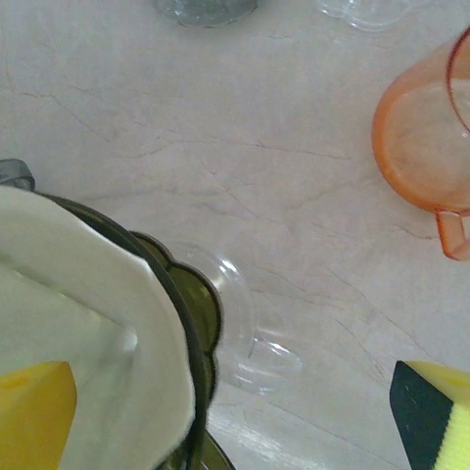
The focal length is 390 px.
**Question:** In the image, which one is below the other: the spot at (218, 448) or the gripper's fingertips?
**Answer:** the spot at (218, 448)

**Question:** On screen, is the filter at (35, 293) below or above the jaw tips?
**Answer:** above

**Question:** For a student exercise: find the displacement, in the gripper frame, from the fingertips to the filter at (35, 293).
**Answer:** 5.6 cm to the left; 1.0 cm up; 2.3 cm forward

